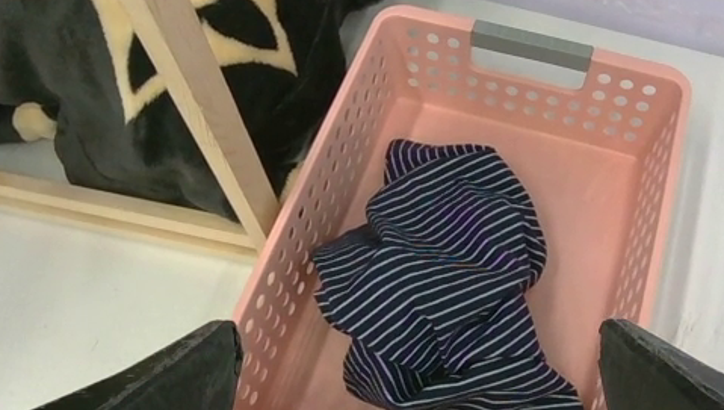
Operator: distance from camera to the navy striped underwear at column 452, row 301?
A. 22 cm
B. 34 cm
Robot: B
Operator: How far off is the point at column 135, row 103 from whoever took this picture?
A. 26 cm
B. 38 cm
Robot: B
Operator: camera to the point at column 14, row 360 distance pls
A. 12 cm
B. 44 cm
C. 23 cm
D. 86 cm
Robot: B
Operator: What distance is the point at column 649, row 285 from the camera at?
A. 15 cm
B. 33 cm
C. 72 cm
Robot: B
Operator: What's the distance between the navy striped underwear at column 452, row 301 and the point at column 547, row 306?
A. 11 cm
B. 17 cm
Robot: A
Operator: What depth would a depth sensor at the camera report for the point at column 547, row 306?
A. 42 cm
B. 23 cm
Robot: A
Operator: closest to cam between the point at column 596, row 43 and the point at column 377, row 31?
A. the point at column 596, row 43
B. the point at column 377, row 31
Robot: B
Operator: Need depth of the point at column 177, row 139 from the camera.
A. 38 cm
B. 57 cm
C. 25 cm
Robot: A
